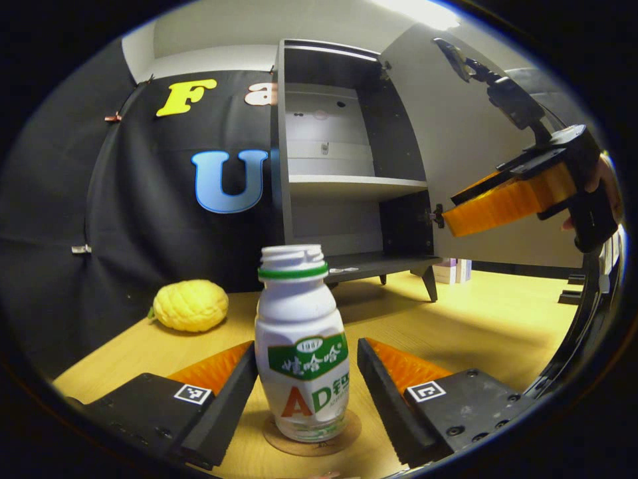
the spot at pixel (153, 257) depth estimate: 64.3 centimetres
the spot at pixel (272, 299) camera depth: 10.5 centimetres
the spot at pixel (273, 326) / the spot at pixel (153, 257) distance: 82.0 centimetres
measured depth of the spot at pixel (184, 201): 68.7 centimetres
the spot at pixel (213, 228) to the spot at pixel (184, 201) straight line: 17.6 centimetres
